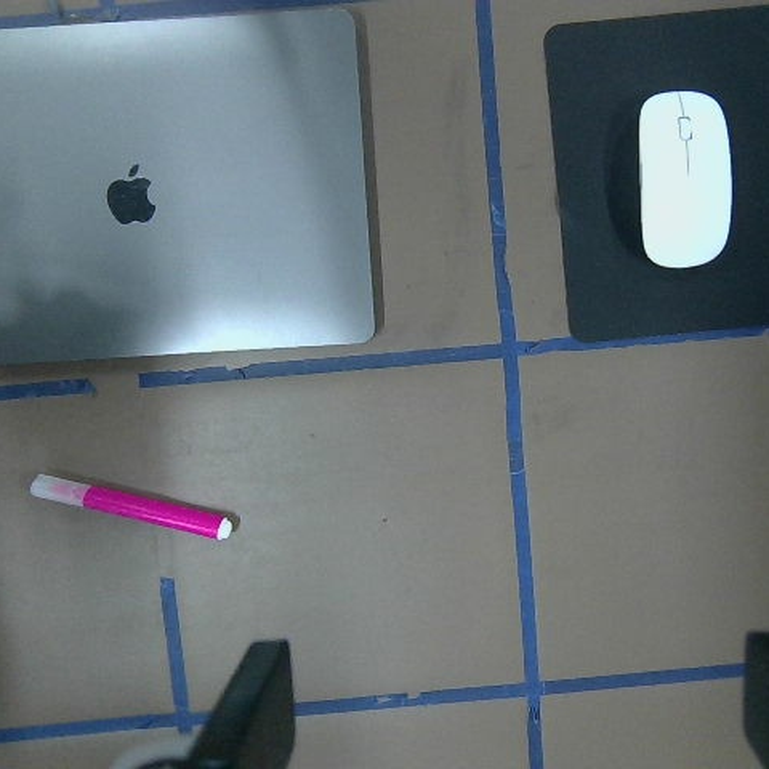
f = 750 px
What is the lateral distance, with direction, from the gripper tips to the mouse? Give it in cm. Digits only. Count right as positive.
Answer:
13
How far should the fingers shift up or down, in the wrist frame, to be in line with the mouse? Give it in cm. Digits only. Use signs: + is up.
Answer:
18
